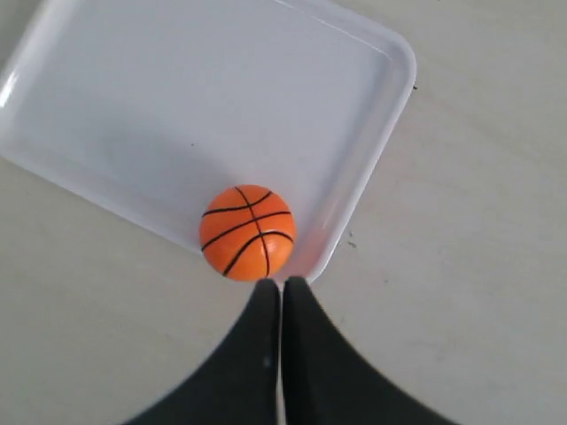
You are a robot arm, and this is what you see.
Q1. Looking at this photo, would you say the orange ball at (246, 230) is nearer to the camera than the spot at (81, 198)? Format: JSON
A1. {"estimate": true}

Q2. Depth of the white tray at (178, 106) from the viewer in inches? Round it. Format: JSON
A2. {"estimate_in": 13}

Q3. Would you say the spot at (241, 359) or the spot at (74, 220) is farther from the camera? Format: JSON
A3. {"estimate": "spot at (74, 220)"}

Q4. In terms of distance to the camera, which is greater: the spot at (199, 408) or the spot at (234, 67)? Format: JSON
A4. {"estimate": "spot at (234, 67)"}

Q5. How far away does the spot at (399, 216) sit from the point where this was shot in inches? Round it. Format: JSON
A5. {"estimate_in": 12}

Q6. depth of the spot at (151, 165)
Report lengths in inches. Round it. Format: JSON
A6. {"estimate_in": 12}

